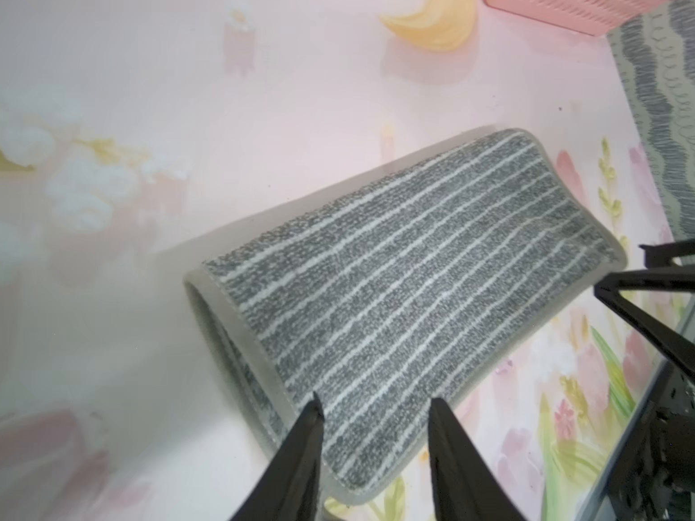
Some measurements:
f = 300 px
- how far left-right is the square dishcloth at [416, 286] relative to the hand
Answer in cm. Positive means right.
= 2.3
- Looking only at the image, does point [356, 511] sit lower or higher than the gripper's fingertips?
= lower
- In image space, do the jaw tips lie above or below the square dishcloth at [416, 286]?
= below
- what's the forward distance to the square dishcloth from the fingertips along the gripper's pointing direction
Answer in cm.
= 8.6
